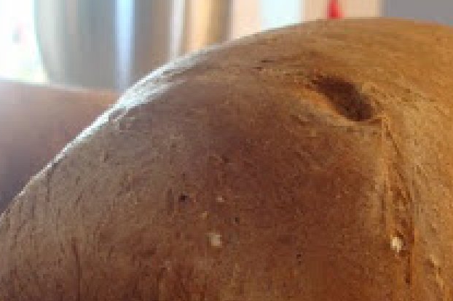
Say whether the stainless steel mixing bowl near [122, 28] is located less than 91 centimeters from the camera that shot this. No
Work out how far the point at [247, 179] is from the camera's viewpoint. 57.9 centimeters
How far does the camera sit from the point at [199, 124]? 59.4 centimeters
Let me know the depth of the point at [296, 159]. 58.7 centimeters
